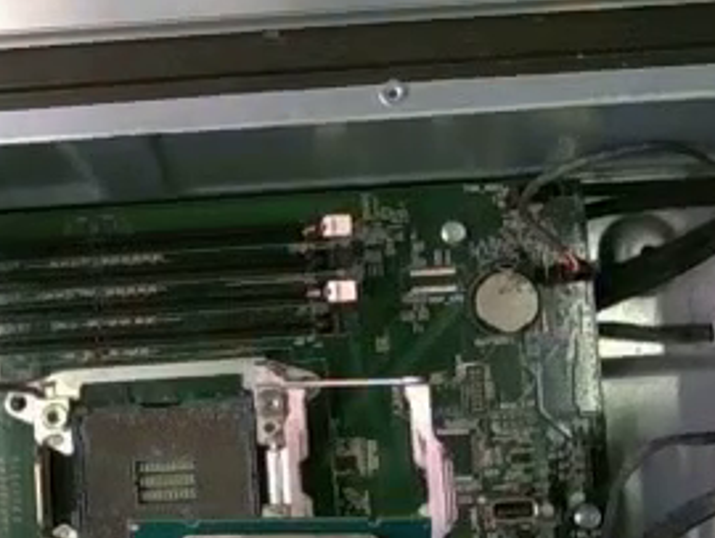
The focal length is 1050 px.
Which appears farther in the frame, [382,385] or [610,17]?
[382,385]

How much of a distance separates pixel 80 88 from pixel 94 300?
0.152m

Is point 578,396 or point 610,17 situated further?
point 578,396

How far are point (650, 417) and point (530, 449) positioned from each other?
4.7 centimetres

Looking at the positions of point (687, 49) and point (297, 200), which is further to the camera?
point (297, 200)

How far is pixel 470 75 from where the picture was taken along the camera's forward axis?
0.203 m

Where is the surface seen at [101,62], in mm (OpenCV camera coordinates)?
(-49, -39, 195)

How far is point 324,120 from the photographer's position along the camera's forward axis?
199mm

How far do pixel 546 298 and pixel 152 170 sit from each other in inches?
5.46

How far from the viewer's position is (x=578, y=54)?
0.206 m

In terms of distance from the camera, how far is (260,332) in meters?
0.341

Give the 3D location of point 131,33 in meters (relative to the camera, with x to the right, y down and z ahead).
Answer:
(-0.081, -0.085, 0.368)

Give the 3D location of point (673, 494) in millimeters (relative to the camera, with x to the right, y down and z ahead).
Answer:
(105, 76, 368)

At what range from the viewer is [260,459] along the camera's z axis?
13.23 inches

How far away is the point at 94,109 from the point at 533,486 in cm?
21.3

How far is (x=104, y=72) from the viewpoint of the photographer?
0.194 metres

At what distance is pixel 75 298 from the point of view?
13.22 inches

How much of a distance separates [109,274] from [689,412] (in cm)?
20.1

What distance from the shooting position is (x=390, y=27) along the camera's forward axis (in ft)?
0.665

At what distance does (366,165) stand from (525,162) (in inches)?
2.05

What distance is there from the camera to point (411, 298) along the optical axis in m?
0.350
